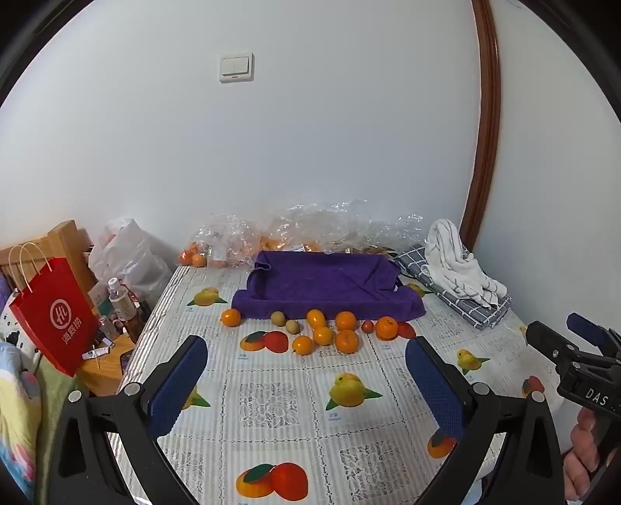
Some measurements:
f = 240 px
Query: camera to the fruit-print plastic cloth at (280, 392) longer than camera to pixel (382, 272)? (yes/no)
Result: No
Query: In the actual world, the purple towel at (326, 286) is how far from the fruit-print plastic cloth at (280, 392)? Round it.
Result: 28 cm
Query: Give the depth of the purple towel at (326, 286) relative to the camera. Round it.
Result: 54 cm
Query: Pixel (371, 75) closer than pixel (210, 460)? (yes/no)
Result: No
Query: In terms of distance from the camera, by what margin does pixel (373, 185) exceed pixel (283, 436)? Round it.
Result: 41 cm
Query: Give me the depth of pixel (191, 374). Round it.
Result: 9 cm
